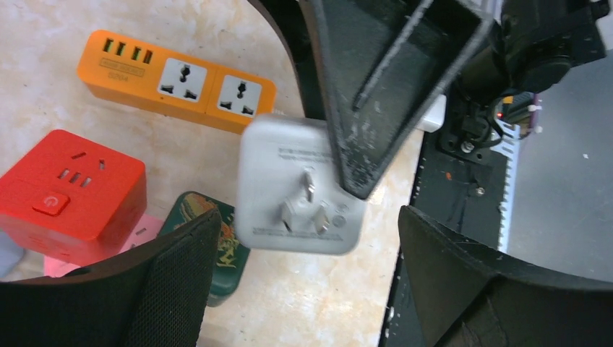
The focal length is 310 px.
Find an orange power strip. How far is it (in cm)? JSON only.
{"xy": [177, 80], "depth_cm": 26.6}
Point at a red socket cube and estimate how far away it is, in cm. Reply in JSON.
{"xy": [69, 192], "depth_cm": 17.5}
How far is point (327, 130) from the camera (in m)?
0.124
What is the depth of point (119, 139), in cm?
27.3
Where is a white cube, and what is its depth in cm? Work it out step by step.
Location: (300, 184)
Edges: (296, 251), (307, 119)
Size in pixels = sqrt((307 - 296)^2 + (251 - 119)^2) = 132 px
Physical size ≈ 5.7 cm
Depth = focal length * physical size / size in pixels = 310 * 5.7 / 132 = 13.4 cm
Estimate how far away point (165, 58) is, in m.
0.267
